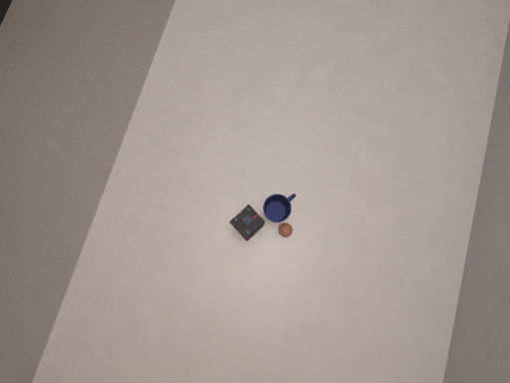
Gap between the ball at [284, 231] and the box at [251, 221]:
1.6 inches
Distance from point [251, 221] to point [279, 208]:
7.5 inches
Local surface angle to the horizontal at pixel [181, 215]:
0 deg
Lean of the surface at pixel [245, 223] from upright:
90 deg
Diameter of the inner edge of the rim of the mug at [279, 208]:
2.7 inches
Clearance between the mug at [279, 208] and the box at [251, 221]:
0.7 inches
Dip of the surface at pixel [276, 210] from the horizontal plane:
0 deg
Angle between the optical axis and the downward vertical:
10 deg
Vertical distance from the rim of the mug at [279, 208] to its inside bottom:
2.9 inches
